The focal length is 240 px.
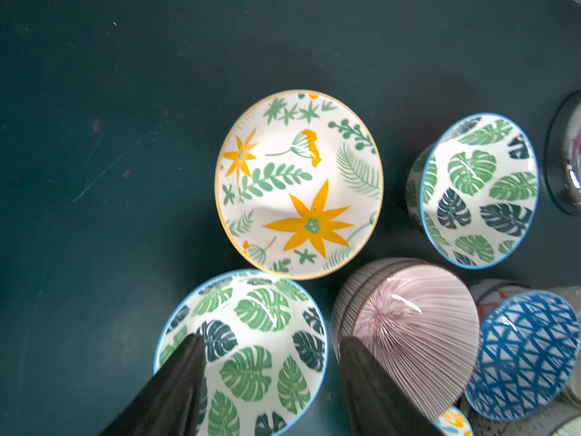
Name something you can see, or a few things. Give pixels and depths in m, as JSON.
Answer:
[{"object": "pink-striped bowl", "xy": [415, 328], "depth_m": 0.232}]

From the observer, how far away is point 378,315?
23.1 centimetres

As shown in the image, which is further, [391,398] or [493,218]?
[493,218]

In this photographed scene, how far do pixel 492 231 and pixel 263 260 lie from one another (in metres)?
0.216

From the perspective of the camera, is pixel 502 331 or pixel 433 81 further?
pixel 502 331

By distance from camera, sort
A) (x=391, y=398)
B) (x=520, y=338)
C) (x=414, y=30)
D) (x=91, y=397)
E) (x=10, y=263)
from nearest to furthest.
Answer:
(x=391, y=398)
(x=10, y=263)
(x=91, y=397)
(x=414, y=30)
(x=520, y=338)

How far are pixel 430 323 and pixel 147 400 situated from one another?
0.233m

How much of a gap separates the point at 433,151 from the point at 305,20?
14.9 centimetres

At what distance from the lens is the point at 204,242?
20.6cm

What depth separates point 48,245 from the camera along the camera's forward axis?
0.173m

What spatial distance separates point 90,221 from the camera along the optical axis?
0.180 meters

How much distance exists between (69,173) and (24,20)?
4.03 inches

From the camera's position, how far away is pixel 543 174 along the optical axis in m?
0.308

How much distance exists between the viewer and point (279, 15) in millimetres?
202

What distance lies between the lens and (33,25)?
0.156 m

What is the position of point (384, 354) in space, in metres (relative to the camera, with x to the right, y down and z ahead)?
(0.083, 0.114, 0.229)

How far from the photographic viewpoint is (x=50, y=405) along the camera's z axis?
18.6cm

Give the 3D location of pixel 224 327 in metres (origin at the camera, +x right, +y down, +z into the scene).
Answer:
(-0.057, 0.088, 0.209)
